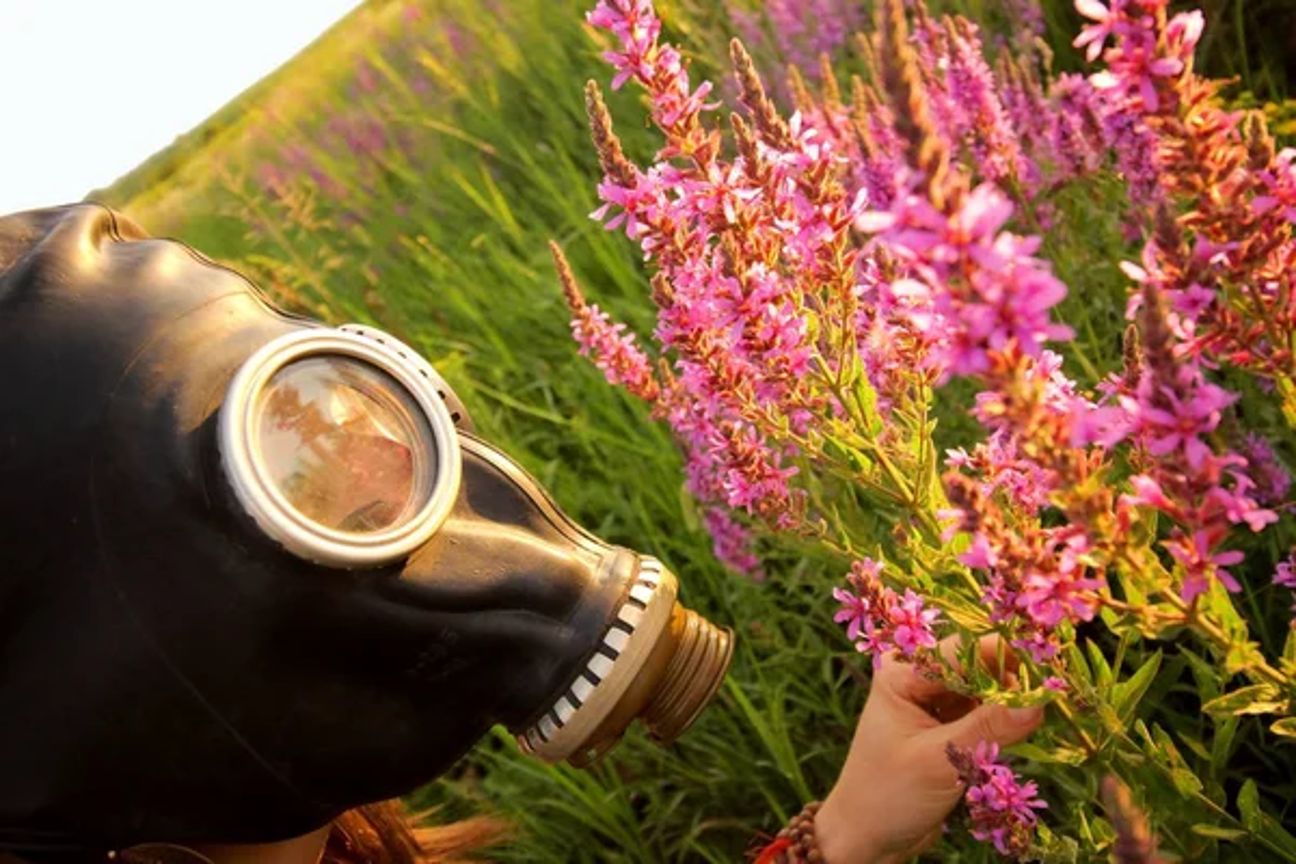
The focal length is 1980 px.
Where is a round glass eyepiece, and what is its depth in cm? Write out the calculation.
Location: (344, 443)
Edge pixels: (271, 376), (417, 510)
Span in the image = √((417 − 271)² + (510 − 376)²) = 198 px
Actual span ≈ 5.9 cm
Distance = focal length × actual span ÷ span in the image = 1980 × 5.9 ÷ 198 = 59.0 cm
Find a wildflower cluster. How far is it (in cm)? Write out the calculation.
Location: (996, 800)
Edge pixels: (964, 748), (1024, 852)
Span in the image = √((1024 − 964)² + (852 − 748)²) = 120 px
Actual span ≈ 3.8 cm
Distance = focal length × actual span ÷ span in the image = 1980 × 3.8 ÷ 120 = 62.7 cm
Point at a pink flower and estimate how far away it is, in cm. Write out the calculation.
Location: (882, 614)
Edge pixels: (834, 588), (929, 649)
Span in the image = √((929 − 834)² + (649 − 588)²) = 113 px
Actual span ≈ 3.5 cm
Distance = focal length × actual span ÷ span in the image = 1980 × 3.5 ÷ 113 = 61.3 cm
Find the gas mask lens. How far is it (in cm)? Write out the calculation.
Location: (340, 446)
Edge pixels: (253, 355), (428, 536)
Span in the image = √((428 − 253)² + (536 − 355)²) = 252 px
Actual span ≈ 7.4 cm
Distance = focal length × actual span ÷ span in the image = 1980 × 7.4 ÷ 252 = 58.1 cm
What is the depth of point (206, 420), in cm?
56.0
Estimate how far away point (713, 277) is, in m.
0.607
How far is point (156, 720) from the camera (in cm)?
56.5
